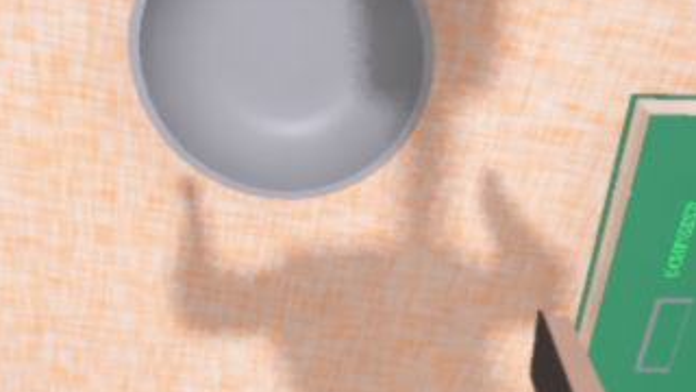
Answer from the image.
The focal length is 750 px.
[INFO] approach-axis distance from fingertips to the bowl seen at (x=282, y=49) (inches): 5
